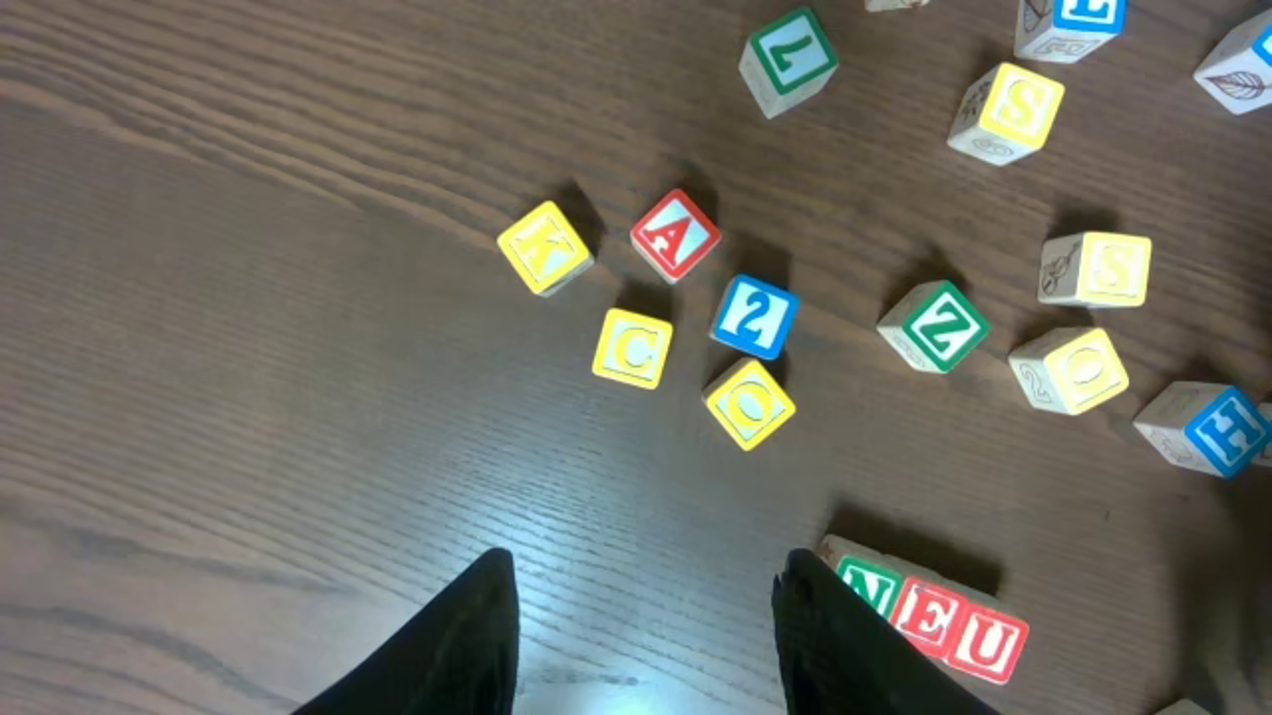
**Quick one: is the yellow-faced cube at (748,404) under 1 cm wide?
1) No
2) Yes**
1

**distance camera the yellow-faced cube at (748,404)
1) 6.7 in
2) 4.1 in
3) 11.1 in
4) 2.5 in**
3

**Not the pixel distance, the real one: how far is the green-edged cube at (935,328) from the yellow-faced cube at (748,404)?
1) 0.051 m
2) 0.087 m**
2

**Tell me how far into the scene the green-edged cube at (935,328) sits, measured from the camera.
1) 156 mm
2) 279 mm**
2

